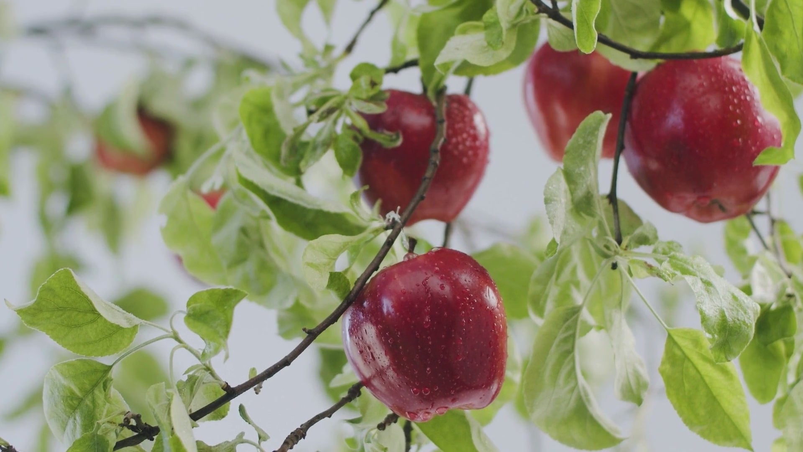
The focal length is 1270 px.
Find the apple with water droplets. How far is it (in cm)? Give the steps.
Position in the image: (430, 335)
Edges: (415, 420), (442, 247)
Size in the image = √((442 - 415)² + (420 - 247)²) = 175 px
True size ≈ 7.7 cm
Distance from the camera = focal length · true size / size in the image = 1270 · 7.7 / 175 = 55.9 cm
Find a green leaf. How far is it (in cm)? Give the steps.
Position in the image: (563, 386)
Edges: (546, 317), (581, 447)
Size in the image = √((581 - 546)² + (447 - 317)²) = 135 px
True size ≈ 6.4 cm
Distance from the camera = focal length · true size / size in the image = 1270 · 6.4 / 135 = 60.2 cm
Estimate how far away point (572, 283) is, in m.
0.63
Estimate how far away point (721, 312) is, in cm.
52.2
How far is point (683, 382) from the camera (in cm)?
59.3
